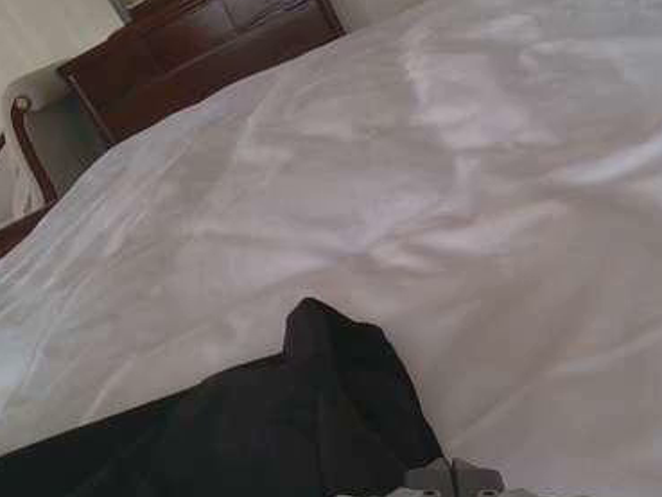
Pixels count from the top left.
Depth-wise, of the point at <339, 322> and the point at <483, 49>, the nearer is the point at <339, 322>.
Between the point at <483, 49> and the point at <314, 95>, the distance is 34.1 centimetres.
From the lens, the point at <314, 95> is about 107.7 centimetres away.
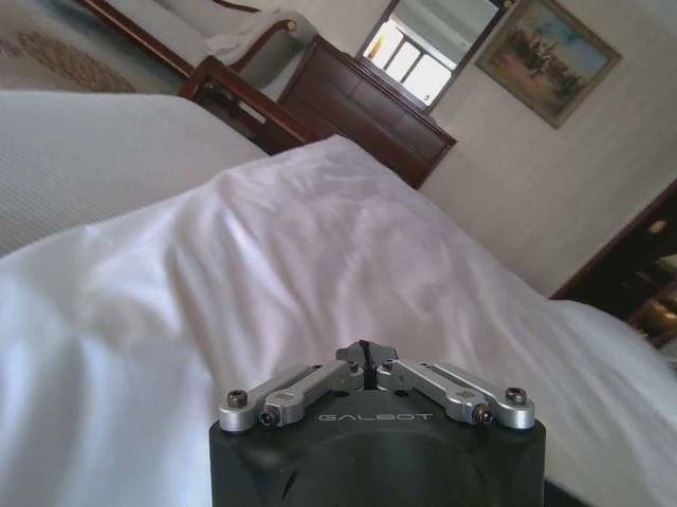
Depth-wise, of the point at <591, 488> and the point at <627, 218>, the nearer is the point at <591, 488>.
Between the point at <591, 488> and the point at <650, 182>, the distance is 351.7 centimetres.
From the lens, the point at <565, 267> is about 347.2 centimetres away.
